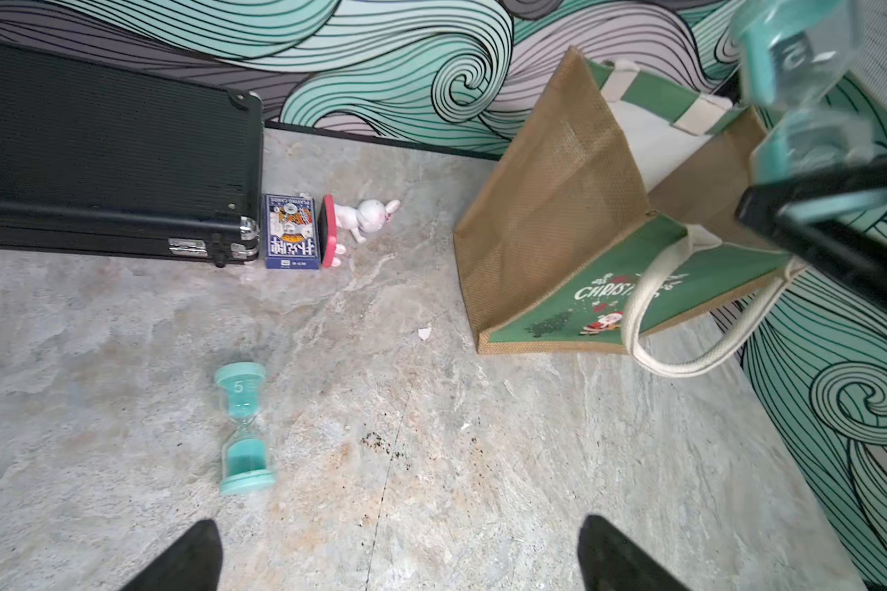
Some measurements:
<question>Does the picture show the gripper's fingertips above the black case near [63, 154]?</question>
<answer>No.</answer>
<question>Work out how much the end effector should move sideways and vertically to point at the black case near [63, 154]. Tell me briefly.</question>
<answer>That's 31 centimetres to the left and 7 centimetres up.</answer>
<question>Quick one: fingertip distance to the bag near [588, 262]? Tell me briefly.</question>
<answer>Something like 28 centimetres.</answer>
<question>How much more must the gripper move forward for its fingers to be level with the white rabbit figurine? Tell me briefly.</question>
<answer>Something like 39 centimetres.</answer>
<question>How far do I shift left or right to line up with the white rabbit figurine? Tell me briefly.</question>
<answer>4 centimetres to the left.</answer>
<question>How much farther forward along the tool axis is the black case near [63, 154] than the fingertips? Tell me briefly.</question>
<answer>Estimated 30 centimetres.</answer>
